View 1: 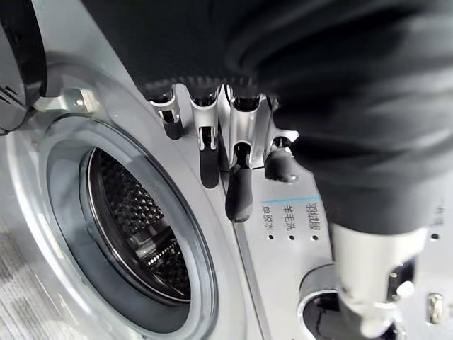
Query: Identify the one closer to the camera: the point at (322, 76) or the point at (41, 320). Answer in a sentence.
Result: That would be the point at (322, 76).
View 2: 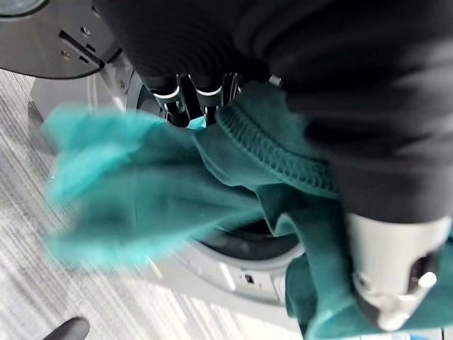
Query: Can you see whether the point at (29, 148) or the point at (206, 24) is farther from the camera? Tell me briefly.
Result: The point at (29, 148), I'd say.
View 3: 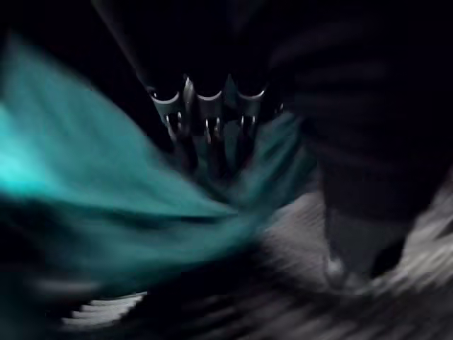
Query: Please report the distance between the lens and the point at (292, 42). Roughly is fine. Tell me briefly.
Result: Roughly 48 millimeters from the viewpoint.
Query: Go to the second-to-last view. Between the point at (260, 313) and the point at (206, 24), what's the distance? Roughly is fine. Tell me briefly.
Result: approx 436 millimeters
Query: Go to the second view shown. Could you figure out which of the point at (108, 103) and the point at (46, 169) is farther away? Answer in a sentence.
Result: The more distant is the point at (46, 169).
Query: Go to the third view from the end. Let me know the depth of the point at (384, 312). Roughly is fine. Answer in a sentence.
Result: I'd estimate 87 millimeters.
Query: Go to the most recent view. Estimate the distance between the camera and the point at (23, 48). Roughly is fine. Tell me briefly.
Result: 73 millimeters, roughly.
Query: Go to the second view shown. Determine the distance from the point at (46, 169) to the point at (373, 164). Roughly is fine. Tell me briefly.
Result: About 625 millimeters.
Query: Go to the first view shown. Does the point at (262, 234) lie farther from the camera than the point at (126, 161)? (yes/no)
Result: No.
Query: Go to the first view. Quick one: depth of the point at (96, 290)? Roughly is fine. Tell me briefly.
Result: Estimated at 419 millimeters.
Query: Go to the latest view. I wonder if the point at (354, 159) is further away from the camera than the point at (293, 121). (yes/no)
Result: No.
